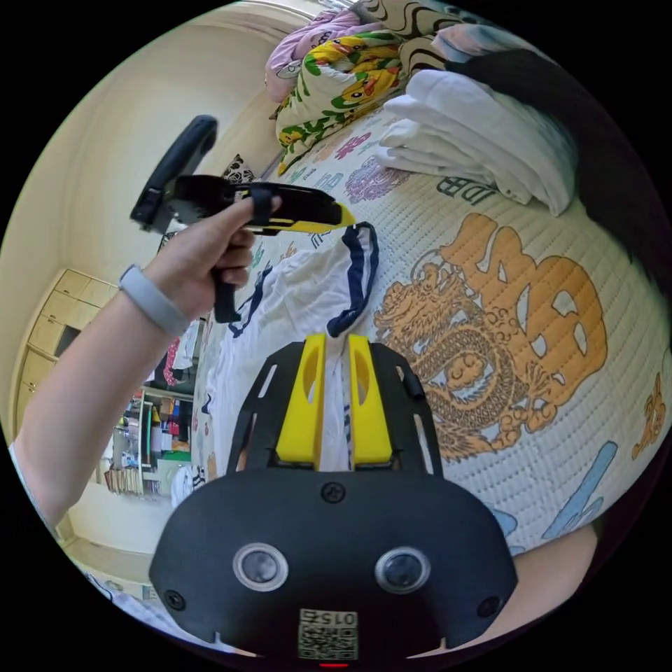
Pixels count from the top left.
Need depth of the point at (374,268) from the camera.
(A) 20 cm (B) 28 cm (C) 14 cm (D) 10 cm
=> (A)
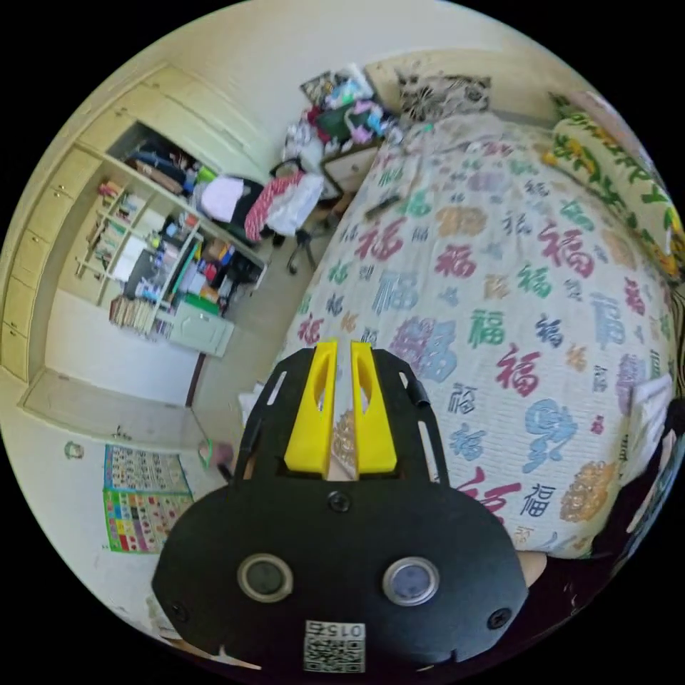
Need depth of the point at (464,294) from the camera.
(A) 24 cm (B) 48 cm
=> (B)
